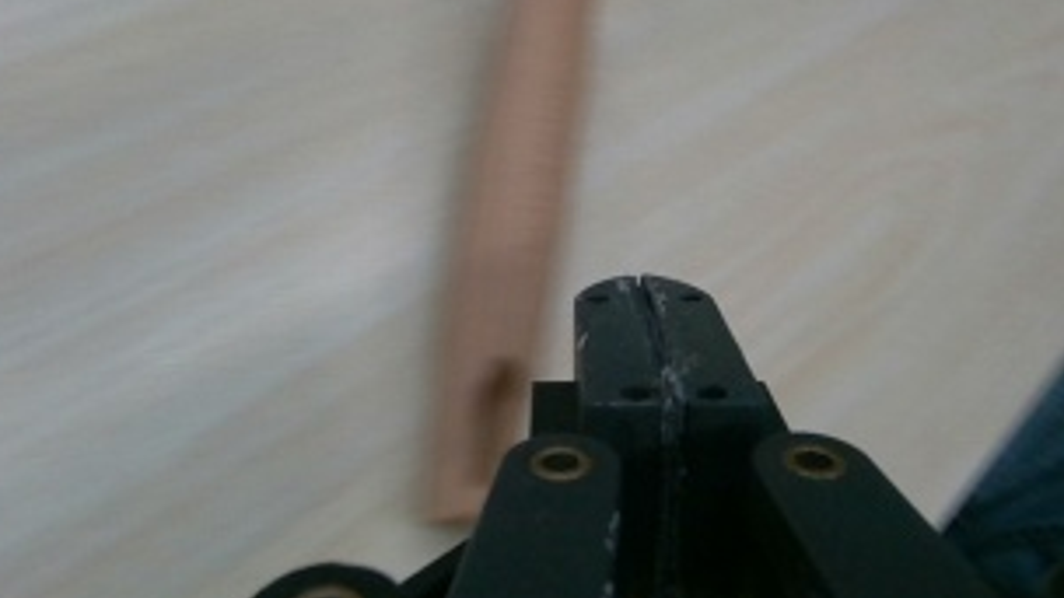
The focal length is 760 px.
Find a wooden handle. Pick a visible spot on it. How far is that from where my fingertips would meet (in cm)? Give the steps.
Where the fingertips would meet: pixel (642, 337), depth ≈ 11.4 cm
Wooden handle: pixel (533, 103), depth ≈ 16.7 cm
Ahead = object depth − fingertip depth = 16.7 − 11.4 = 5.3 cm
Right of the fingertips ≈ -1.9 cm
Down from the fingertips ≈ -4.8 cm
Straight-line distance = √(ahead² + right² + down²) = √(5.3² + (-1.9)² + (-4.8)²) = 7.4 cm
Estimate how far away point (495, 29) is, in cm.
18.9
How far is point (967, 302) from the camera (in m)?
0.21
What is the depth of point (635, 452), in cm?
7.7
